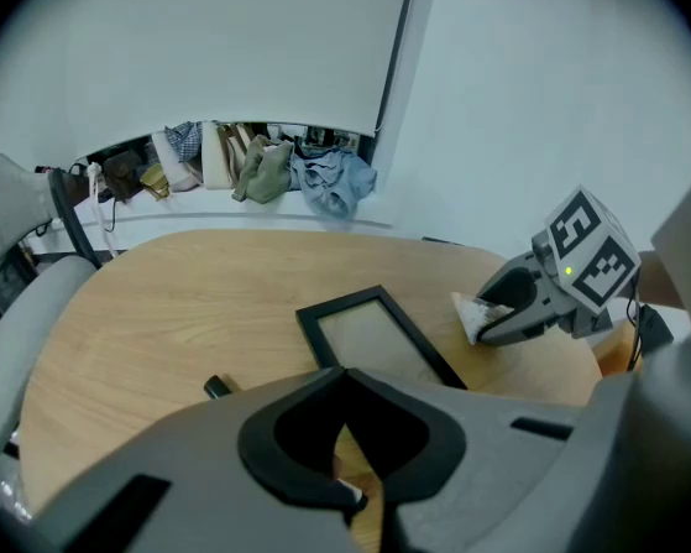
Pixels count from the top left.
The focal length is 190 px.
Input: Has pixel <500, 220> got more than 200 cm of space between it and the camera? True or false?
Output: false
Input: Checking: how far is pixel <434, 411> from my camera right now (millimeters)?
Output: 58 mm
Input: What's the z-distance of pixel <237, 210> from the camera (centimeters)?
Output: 65.2 cm
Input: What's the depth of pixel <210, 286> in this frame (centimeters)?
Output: 19.9 cm
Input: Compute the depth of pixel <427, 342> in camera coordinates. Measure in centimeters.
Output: 18.2 cm
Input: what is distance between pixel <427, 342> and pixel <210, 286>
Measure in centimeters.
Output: 25.8 cm
